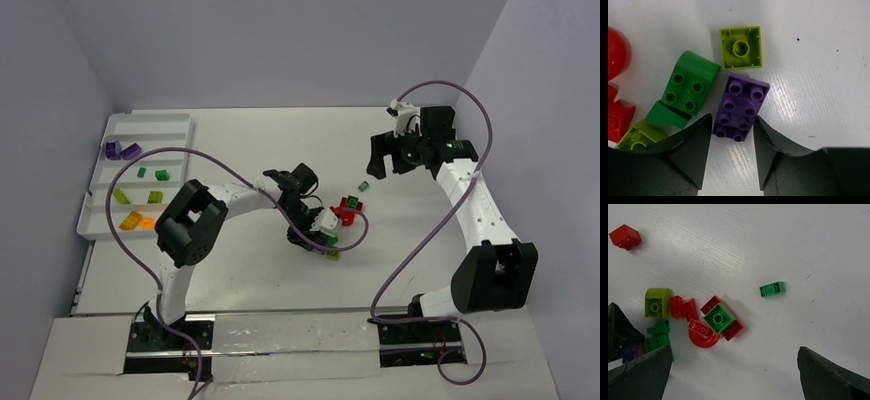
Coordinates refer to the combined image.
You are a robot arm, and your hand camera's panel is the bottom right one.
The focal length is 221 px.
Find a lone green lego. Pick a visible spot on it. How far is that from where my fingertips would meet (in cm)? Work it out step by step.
Where the fingertips would meet: at (733, 351), depth ≈ 14.9 cm
Lone green lego: at (771, 289), depth ≈ 31.2 cm
Ahead = object depth − fingertip depth = 31.2 − 14.9 = 16.3 cm
Right of the fingertips ≈ 4.9 cm
Down from the fingertips ≈ -6.6 cm
Total distance = √(ahead² + right² + down²) = √(16.3² + 4.9² + (-6.6)²) = 18.3 cm
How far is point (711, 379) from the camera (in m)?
0.354
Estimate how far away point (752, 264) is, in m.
0.330
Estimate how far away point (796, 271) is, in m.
0.320
